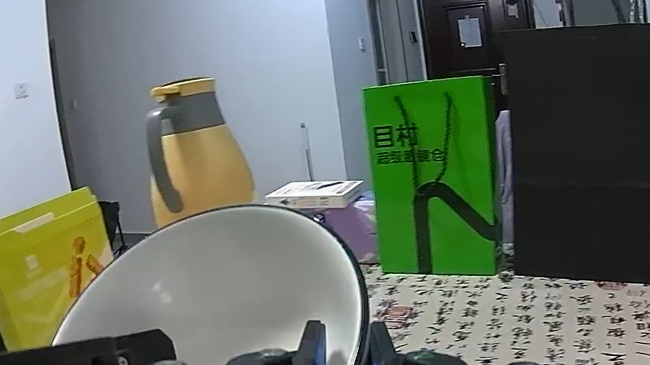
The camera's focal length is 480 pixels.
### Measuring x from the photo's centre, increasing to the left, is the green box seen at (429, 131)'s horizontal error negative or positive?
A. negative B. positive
A

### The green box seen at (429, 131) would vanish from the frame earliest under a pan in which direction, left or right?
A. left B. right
A

